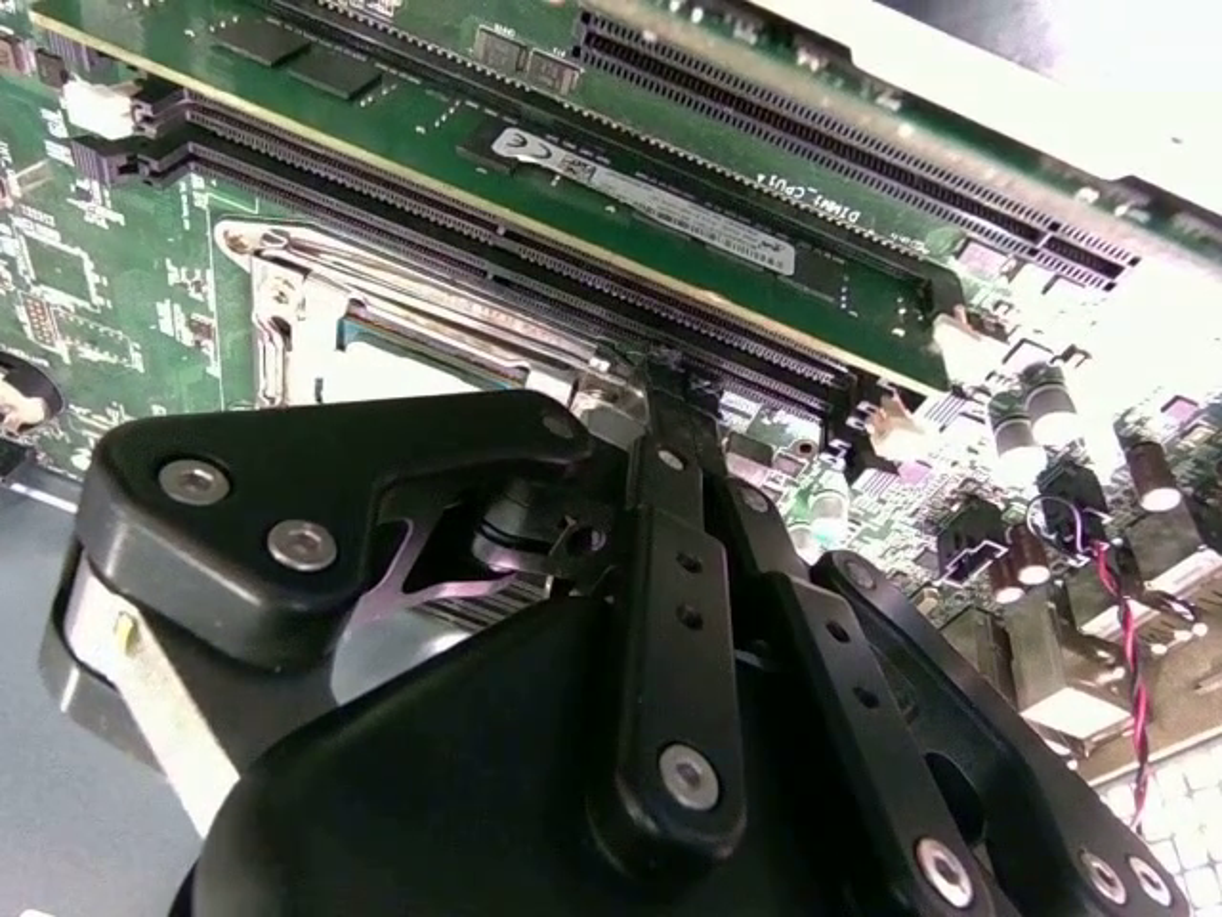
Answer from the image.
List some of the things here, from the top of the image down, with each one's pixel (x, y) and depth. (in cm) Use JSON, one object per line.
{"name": "black memory slot", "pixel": [386, 44], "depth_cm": 11.8}
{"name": "black memory slot", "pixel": [671, 73], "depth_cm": 10.7}
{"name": "green motherboard", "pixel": [722, 172], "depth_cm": 12.4}
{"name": "black memory slot", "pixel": [396, 191], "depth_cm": 13.6}
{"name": "green RAM module", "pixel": [611, 197], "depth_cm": 11.1}
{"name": "black memory slot", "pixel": [543, 287], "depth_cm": 14.3}
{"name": "cylindrical capacitor", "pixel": [1053, 413], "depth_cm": 13.3}
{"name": "cylindrical capacitor", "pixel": [1020, 459], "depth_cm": 14.0}
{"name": "cylindrical capacitor", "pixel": [1154, 482], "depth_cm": 13.5}
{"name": "cylindrical capacitor", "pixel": [1030, 558], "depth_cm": 15.5}
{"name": "cylindrical capacitor", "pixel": [1007, 587], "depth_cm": 15.9}
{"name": "cylindrical capacitor", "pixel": [927, 598], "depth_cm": 18.0}
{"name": "red and black wire", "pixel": [1138, 694], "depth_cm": 13.6}

